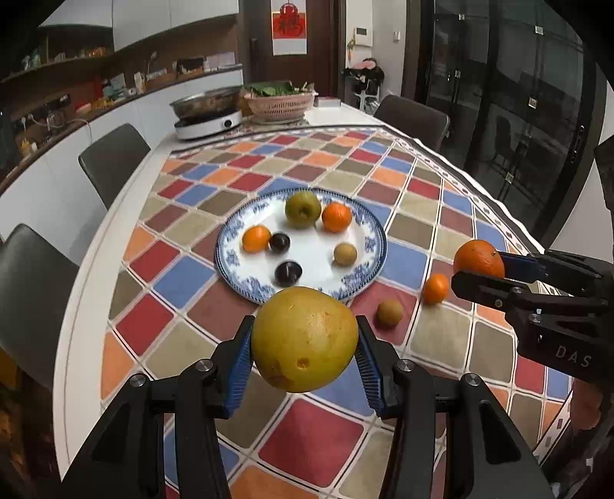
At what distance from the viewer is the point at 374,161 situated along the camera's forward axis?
1.570ft

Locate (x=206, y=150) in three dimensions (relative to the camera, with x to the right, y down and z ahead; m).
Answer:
(-0.273, -0.308, 0.564)

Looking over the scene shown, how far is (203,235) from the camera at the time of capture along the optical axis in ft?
1.051

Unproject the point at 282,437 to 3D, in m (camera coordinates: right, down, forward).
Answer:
(-0.018, 0.144, 0.154)

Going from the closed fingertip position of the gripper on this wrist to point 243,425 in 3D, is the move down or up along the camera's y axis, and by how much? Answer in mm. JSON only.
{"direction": "down", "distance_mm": 104}

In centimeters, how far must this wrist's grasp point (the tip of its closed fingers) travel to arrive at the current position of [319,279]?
13.0

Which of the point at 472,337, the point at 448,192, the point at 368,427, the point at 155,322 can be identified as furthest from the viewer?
the point at 448,192

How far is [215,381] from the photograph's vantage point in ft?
0.229

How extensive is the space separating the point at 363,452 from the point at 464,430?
144mm

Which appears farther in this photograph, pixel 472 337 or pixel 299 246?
pixel 299 246

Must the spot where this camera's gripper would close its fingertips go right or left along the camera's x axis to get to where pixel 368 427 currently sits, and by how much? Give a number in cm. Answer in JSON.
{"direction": "right", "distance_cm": 5.3}

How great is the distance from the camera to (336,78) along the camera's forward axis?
179.3 cm

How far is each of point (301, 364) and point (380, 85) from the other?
90.94 inches

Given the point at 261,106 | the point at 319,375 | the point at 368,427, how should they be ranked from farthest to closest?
the point at 261,106 → the point at 368,427 → the point at 319,375

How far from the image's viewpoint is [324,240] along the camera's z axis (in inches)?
11.85

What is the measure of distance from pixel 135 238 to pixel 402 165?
55.8 cm

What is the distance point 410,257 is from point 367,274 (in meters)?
0.078

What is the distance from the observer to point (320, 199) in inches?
13.87

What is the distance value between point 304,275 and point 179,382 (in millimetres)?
205

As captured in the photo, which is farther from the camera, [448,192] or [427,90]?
[427,90]

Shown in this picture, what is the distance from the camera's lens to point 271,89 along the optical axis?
71.3 cm

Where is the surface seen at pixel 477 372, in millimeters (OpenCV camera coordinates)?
(179, 115, 175)

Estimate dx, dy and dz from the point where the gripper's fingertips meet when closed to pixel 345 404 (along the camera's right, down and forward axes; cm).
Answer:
(3.5, 8.7, 4.2)

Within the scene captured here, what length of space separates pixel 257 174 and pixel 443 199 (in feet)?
1.198

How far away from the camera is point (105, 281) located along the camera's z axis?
0.261 m

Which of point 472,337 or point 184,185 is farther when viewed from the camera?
point 184,185

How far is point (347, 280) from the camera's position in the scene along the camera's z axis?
249 mm
